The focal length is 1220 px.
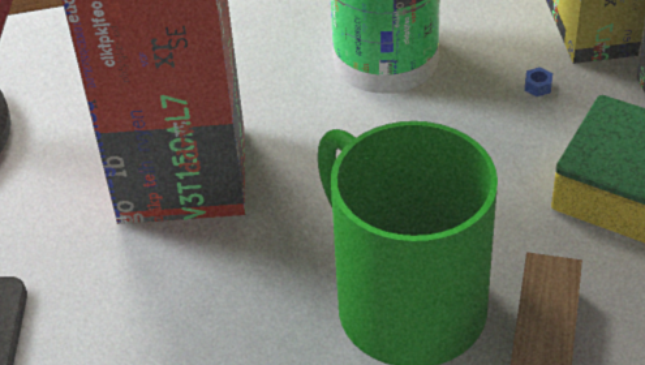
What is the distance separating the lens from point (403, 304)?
1.863 feet

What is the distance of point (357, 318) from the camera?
0.595 meters

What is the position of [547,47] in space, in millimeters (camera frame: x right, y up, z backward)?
(143, 85, -767)

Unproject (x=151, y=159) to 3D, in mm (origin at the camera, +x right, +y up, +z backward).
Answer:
(-90, 12, -644)

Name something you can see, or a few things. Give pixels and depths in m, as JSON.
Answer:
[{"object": "nut", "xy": [538, 81], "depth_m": 0.745}, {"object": "mug", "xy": [403, 275], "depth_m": 0.553}, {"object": "box", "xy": [154, 29], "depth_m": 0.581}]

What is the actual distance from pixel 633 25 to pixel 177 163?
29.4 cm

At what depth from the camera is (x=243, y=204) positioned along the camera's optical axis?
0.672 metres

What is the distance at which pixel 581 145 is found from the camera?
656 mm

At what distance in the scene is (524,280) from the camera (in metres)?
0.606

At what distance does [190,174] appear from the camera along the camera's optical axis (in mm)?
653

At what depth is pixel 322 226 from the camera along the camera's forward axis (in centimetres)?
67.1

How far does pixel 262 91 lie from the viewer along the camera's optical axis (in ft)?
2.463
